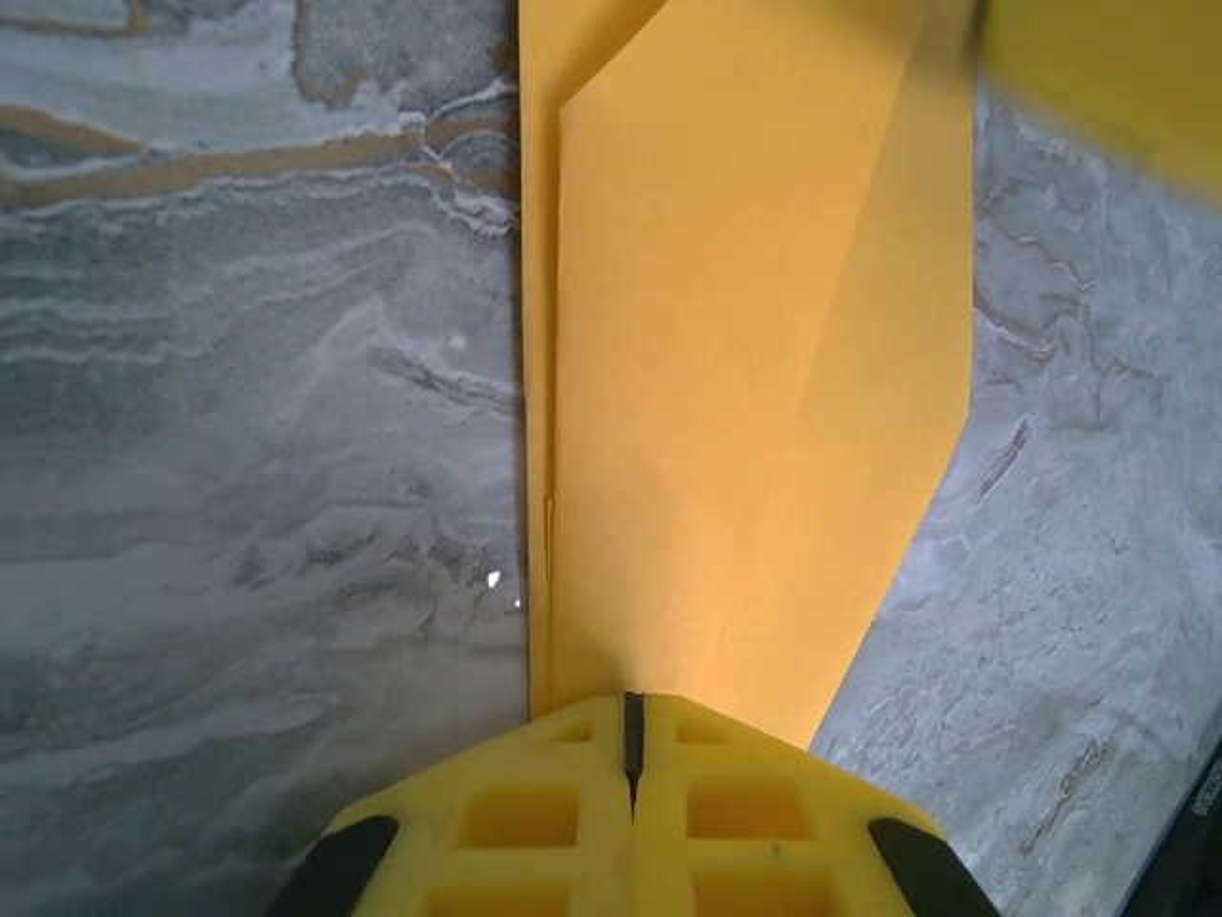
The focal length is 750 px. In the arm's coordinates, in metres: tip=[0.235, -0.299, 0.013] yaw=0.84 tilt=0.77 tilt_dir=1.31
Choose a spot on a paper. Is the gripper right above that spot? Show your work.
Paper: pixel (749, 170)
Where the gripper would land: (614, 732)
Gap right in the image ≈ 0.017 m
Gap up in the image ≈ 0.071 m
Image right, in the arm's axes = (cos(yaw), sin(yaw)) = (cos(0.84), sin(0.84)) = (0.667, 0.745)
Image up, in the arm's axes = (-sin(yaw), cos(yaw)) = (-0.745, 0.667)
Move = gap right × image right + gap up × image up = 0.017 × (0.667, 0.745) + 0.071 × (-0.745, 0.667) = (-0.042, 0.060) m
Goal = tip + move = (0.235, -0.299) + (-0.042, 0.060) = (0.193, -0.239) m
Length of the move = √((-0.042)² + 0.060²) = 0.073 m
Lined up (within 0.02 m)? 0.073 ≥ 0.02, so no
